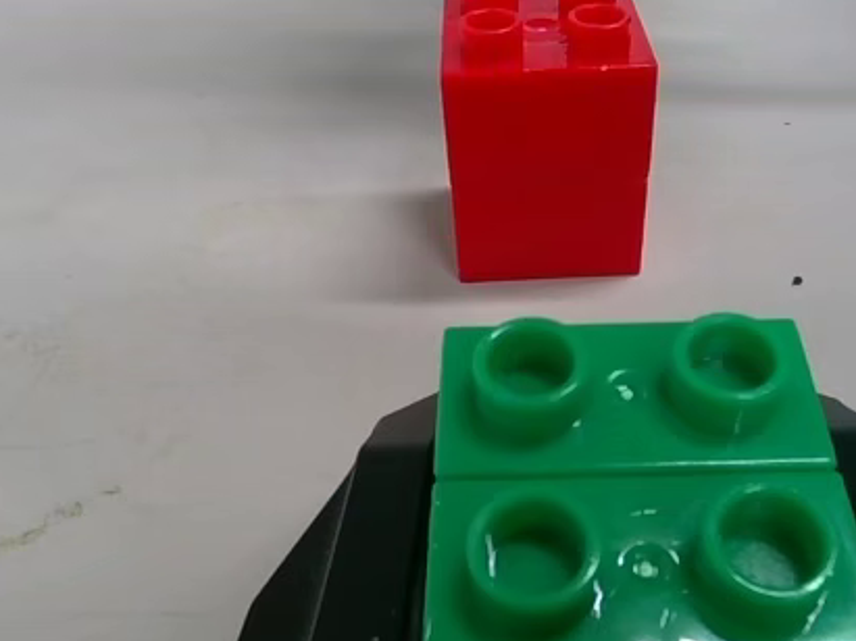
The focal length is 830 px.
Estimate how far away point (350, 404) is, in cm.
11.8
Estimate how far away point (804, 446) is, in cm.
7.0
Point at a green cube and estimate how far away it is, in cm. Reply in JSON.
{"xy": [646, 556], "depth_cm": 6.4}
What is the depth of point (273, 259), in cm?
14.3
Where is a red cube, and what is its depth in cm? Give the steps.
Location: (548, 130)
Edge pixels: (443, 128), (654, 119)
Span in pixels = sqrt((654 - 443)^2 + (128 - 119)^2) = 211 px
Real span: about 3.0 cm
Distance = focal length * real span / span in pixels = 830 * 3.0 / 211 = 11.8 cm
